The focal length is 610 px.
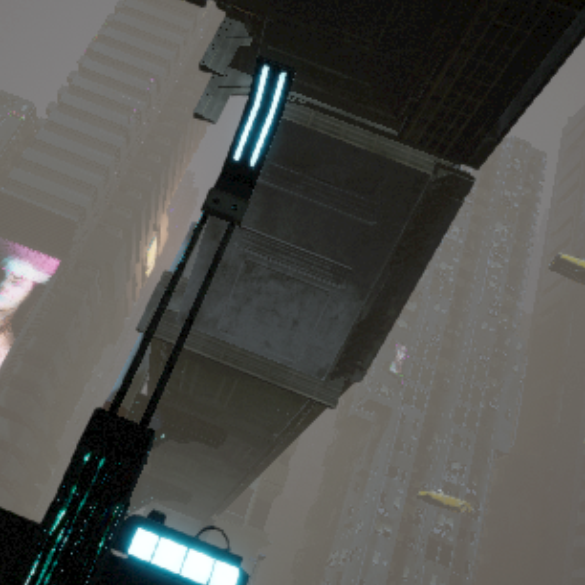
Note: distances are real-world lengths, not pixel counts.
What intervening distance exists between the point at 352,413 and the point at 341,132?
64.3 m

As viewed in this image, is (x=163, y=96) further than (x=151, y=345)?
Yes

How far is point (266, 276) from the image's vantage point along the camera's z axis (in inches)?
589

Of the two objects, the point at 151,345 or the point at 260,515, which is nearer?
the point at 151,345

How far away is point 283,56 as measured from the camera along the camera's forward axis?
11.6 metres

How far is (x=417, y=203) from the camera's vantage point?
13614 millimetres

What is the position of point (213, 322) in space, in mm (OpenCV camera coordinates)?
(-2107, 790, 15741)

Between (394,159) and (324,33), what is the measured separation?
3348mm

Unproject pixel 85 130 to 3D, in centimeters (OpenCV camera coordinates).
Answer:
(-2369, -1824, 6826)

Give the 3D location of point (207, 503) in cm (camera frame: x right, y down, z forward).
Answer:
(-512, 1259, 3531)

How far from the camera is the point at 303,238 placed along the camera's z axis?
14.4 m

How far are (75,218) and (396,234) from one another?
5528cm

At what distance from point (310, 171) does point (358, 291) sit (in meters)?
3.10

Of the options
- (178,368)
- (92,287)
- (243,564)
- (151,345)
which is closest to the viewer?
(178,368)

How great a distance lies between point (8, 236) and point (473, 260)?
56686mm

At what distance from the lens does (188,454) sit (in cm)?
2666

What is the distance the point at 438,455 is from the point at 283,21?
63855 mm

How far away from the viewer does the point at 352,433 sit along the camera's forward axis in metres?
80.2

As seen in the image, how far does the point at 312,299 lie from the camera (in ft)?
49.5

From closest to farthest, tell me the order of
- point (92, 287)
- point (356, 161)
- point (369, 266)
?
point (356, 161)
point (369, 266)
point (92, 287)

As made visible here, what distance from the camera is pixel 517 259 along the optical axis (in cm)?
8396

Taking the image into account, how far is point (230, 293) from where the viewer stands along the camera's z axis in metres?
15.3

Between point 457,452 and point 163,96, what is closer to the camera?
point 457,452
